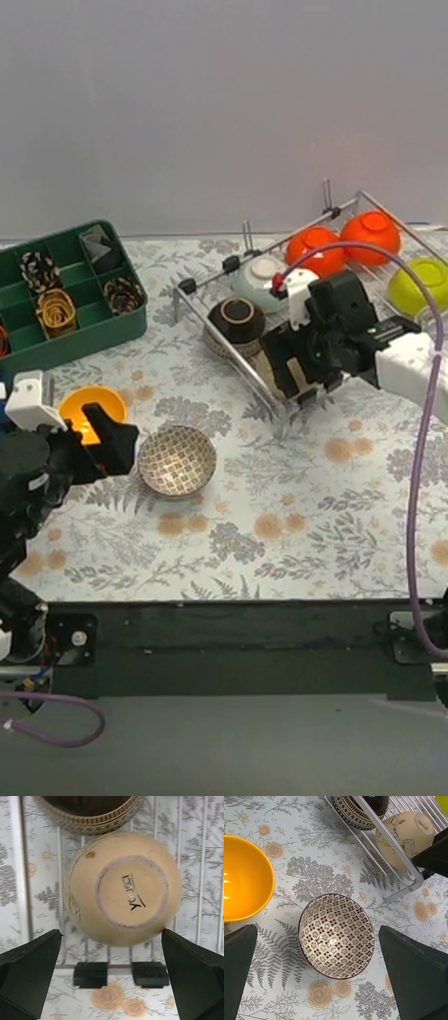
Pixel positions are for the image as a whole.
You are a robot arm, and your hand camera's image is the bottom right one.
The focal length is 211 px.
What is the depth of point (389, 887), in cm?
43.7
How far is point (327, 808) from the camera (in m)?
0.427
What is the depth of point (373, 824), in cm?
37.3
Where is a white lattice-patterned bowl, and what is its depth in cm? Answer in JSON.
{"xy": [336, 935], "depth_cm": 33.6}
